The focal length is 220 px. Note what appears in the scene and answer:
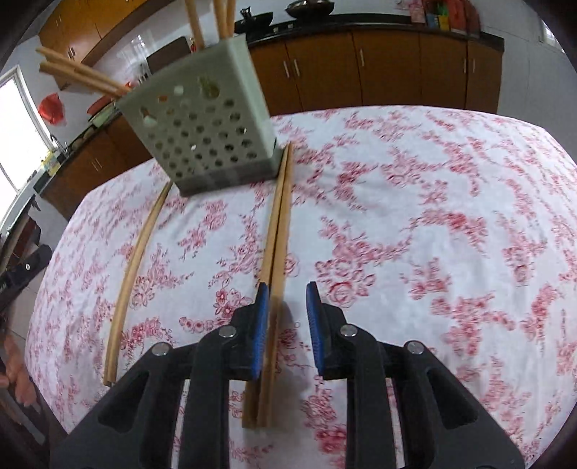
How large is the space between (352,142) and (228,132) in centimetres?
13.7

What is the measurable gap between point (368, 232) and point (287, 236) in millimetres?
61

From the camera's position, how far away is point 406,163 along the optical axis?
190mm

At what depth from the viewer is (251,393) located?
0.104m

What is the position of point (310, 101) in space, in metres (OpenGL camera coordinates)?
(0.138, 0.805, -1.158)

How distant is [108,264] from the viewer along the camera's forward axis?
21.2cm

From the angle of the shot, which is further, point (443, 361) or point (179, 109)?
point (179, 109)

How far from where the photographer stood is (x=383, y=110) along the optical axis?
0.267 m

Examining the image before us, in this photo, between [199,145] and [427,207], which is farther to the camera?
[199,145]

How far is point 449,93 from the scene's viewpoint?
0.927 m

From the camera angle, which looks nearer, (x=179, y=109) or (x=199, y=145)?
(x=179, y=109)

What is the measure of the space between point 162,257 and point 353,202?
0.184 meters

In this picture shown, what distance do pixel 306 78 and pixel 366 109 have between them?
104.2cm

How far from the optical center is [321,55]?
0.915m

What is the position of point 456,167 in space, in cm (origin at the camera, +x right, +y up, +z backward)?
(17.5, 7.1, -17.2)

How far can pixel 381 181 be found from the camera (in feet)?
0.599

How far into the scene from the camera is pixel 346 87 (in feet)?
3.485
